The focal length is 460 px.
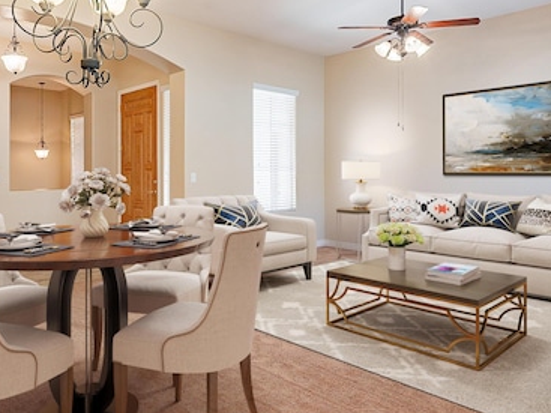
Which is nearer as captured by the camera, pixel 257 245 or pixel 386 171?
pixel 257 245

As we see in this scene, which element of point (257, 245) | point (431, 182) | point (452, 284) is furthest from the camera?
point (431, 182)

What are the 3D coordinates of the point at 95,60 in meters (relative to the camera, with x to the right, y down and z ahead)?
(-1.16, -0.94, 2.90)

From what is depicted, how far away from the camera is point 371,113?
254 inches

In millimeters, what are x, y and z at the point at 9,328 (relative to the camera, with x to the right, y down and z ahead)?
(-1122, 507, 1987)

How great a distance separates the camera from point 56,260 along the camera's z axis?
1798mm

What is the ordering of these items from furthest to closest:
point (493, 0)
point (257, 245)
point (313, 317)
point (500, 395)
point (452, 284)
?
point (493, 0) > point (313, 317) > point (452, 284) > point (500, 395) > point (257, 245)

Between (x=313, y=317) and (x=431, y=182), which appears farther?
(x=431, y=182)

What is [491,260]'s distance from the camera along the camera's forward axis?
4.49 metres

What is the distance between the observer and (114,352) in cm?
195

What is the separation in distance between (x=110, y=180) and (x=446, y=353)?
2.28 meters

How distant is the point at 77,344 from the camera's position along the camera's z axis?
319 centimetres

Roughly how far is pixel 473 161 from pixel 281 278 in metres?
2.71

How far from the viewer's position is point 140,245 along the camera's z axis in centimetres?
213

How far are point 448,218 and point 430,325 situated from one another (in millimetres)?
2061

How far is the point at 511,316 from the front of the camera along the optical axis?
3.78 metres

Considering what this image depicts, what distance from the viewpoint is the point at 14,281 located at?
3.14m

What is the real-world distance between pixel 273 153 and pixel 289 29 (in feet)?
5.74

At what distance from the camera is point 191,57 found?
5.26m

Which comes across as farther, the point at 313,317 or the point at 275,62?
the point at 275,62

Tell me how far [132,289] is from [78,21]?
2903 millimetres

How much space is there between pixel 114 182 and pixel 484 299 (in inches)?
87.3

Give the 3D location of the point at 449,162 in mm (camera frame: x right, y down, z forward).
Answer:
(2158, -554, 5727)
